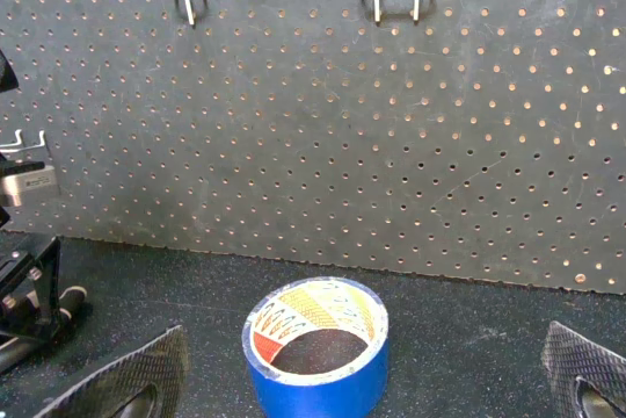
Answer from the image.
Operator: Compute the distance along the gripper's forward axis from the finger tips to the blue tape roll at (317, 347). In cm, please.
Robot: Close to 12.9 cm.
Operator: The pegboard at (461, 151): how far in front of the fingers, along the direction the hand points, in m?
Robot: About 0.218 m.
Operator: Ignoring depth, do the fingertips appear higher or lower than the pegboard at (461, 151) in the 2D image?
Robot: In the 2D image, the fingertips appear lower than the pegboard at (461, 151).
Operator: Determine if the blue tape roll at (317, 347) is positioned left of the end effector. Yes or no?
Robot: Yes
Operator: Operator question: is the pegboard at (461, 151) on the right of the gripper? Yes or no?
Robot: Yes
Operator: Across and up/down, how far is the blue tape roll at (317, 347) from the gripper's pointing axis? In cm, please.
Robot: You'd move 4.0 cm to the left and 15.0 cm down.
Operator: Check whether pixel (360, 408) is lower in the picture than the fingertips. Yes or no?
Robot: Yes.
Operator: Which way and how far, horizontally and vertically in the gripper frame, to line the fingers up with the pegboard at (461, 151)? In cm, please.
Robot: The in-plane displacement from the gripper axis to the pegboard at (461, 151) amounts to 7.2 cm to the right and 2.7 cm down.
